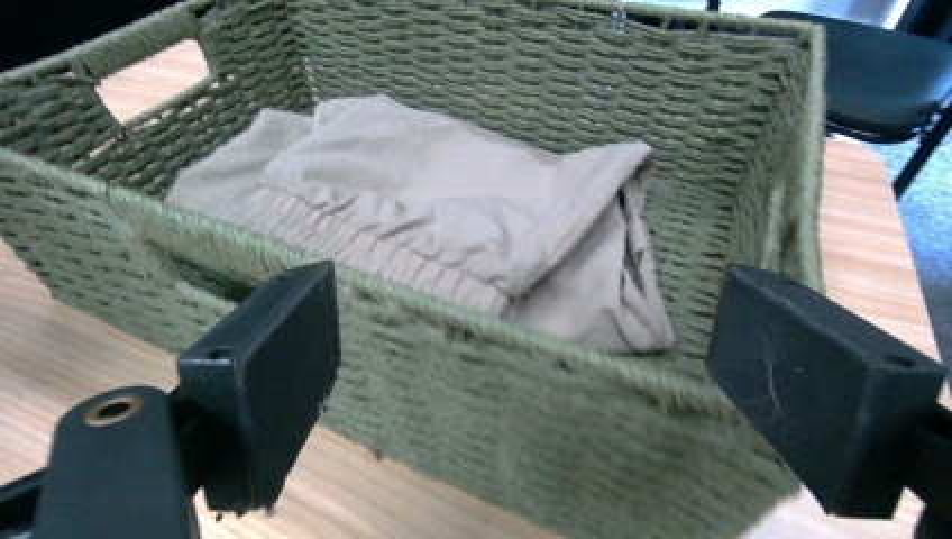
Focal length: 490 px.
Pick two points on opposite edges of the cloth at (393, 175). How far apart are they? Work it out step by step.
Physical size ≈ 27.6 cm
Opposite edges: (246, 130), (651, 255)
Apparent size = √((651 - 246)² + (255 - 130)²) = 424 px
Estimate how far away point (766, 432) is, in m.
0.079
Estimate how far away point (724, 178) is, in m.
0.330
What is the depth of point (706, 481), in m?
0.129
